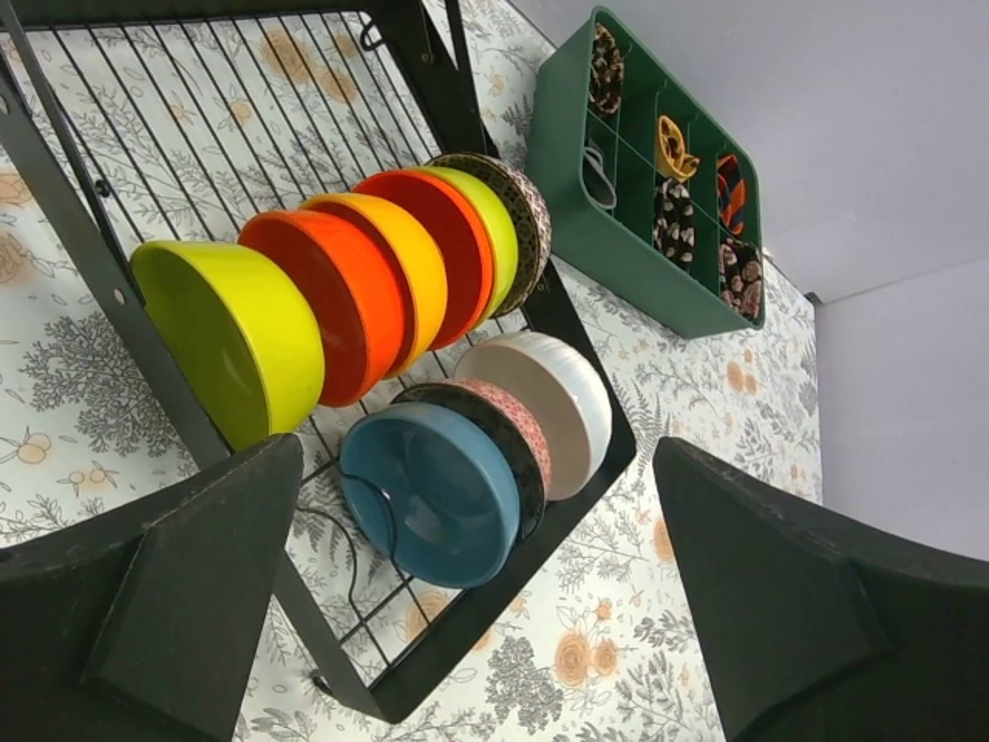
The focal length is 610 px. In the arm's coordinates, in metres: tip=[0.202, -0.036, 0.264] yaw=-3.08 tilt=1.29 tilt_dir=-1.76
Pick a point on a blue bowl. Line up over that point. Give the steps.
Blue bowl: pixel (441, 472)
Where the gripper would land: (179, 516)
Offset right in the image ≈ 0.130 m
Offset up in the image ≈ 0.031 m
Image right, in the arm's axes = (cos(yaw), sin(yaw)) = (cos(-3.08), sin(-3.08)) = (-0.998, -0.062)
Image up, in the arm's axes = (-sin(yaw), cos(yaw)) = (0.062, -0.998)
Move = offset right × image right + offset up × image up = 0.130 × (-0.998, -0.062) + 0.031 × (0.062, -0.998) = (-0.128, -0.039) m
New position = tip + move = (0.202, -0.036) + (-0.128, -0.039) = (0.074, -0.075) m
Distance to move = √((-0.128)² + (-0.039)²) = 0.134 m
Lined up before moving (within 0.02 m)? 0.134 ≥ 0.02, so no
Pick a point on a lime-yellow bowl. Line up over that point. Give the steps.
Lime-yellow bowl: pixel (238, 328)
Where the gripper would land: (179, 516)
Offset right in the image ≈ -0.021 m, ignoring height (the point only appears right of the landing spot because of the viewpoint)
Offset up in the image ≈ 0.065 m
Image right, in the arm's axes = (cos(yaw), sin(yaw)) = (cos(-3.08), sin(-3.08)) = (-0.998, -0.062)
Image up, in the arm's axes = (-sin(yaw), cos(yaw)) = (0.062, -0.998)
Move = offset right × image right + offset up × image up = -0.021 × (-0.998, -0.062) + 0.065 × (0.062, -0.998) = (0.025, -0.064) m
New position = tip + move = (0.202, -0.036) + (0.025, -0.064) = (0.227, -0.100) m
Distance to move = √(0.025² + (-0.064)²) = 0.069 m
Lined up before moving (within 0.02 m)? 0.069 ≥ 0.02, so no
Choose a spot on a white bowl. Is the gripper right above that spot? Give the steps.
White bowl: pixel (530, 364)
Where the gripper would land: (179, 516)
Offset right in the image ≈ 0.157 m
Offset up in the image ≈ 0.095 m
Image right, in the arm's axes = (cos(yaw), sin(yaw)) = (cos(-3.08), sin(-3.08)) = (-0.998, -0.062)
Image up, in the arm's axes = (-sin(yaw), cos(yaw)) = (0.062, -0.998)
Move = offset right × image right + offset up × image up = 0.157 × (-0.998, -0.062) + 0.095 × (0.062, -0.998) = (-0.151, -0.105) m
New position = tip + move = (0.202, -0.036) + (-0.151, -0.105) = (0.051, -0.141) m
Distance to move = √((-0.151)² + (-0.105)²) = 0.184 m
Lined up (within 0.02 m)? 0.184 ≥ 0.02, so no
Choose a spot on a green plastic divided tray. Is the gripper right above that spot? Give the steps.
Green plastic divided tray: pixel (609, 243)
Where the gripper would land: (179, 516)
Offset right in the image ≈ 0.299 m
Offset up in the image ≈ 0.252 m
Image right, in the arm's axes = (cos(yaw), sin(yaw)) = (cos(-3.08), sin(-3.08)) = (-0.998, -0.062)
Image up, in the arm's axes = (-sin(yaw), cos(yaw)) = (0.062, -0.998)
Move = offset right × image right + offset up × image up = 0.299 × (-0.998, -0.062) + 0.252 × (0.062, -0.998) = (-0.283, -0.270) m
New position = tip + move = (0.202, -0.036) + (-0.283, -0.270) = (-0.081, -0.306) m
Distance to move = √((-0.283)² + (-0.270)²) = 0.391 m
Lined up (within 0.02 m)? 0.391 ≥ 0.02, so no
